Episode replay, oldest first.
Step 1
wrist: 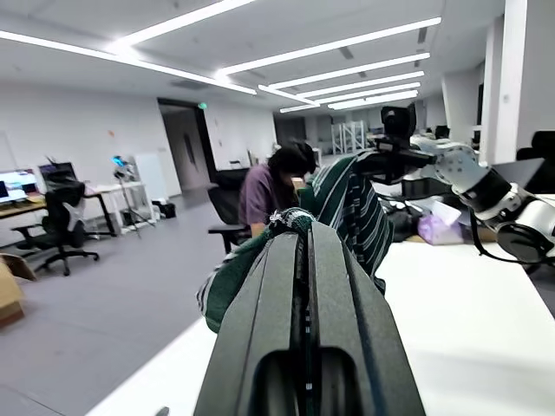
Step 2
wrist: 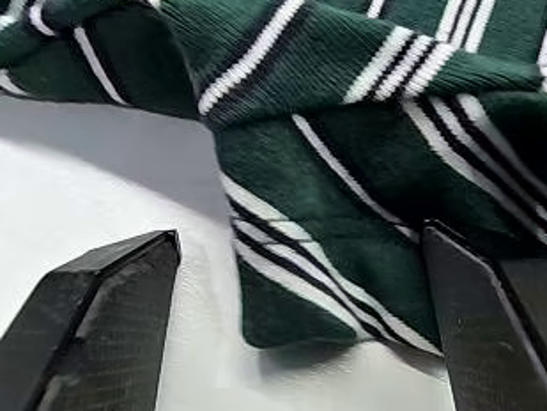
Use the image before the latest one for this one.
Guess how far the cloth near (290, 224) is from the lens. It's roughly 97 millimetres from the lens.
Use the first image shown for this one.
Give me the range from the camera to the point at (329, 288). Depth: 64 millimetres.
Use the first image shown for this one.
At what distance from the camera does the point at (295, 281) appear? It's about 69 millimetres away.
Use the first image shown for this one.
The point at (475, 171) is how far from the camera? The point at (475, 171) sits about 391 millimetres away.
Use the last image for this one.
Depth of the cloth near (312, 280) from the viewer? 93 millimetres or so.
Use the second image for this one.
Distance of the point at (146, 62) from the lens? The depth is 105 millimetres.
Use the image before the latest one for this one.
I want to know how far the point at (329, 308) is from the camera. 60 millimetres.
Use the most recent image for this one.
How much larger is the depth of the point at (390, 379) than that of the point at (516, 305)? Something like 37 millimetres.
